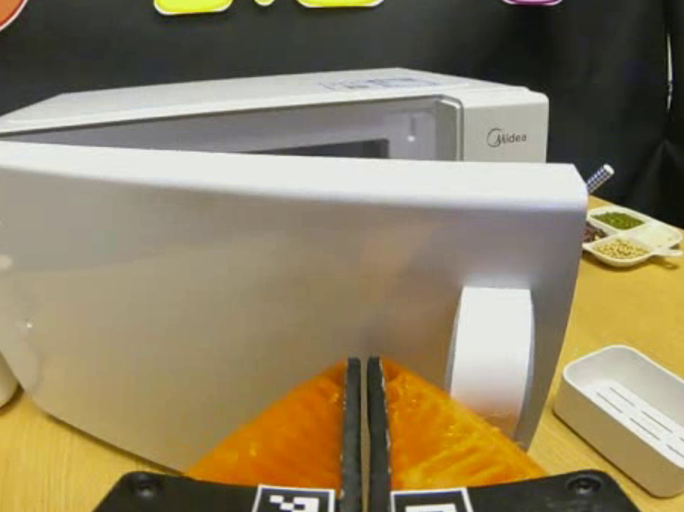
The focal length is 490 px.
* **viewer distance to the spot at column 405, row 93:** 295 millimetres.
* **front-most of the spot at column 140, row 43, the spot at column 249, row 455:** The spot at column 249, row 455.
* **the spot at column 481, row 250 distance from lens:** 133 millimetres.
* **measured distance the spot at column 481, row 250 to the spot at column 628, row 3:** 1003 millimetres.
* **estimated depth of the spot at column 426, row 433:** 109 millimetres.
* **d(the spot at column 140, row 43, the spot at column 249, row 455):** 630 millimetres.
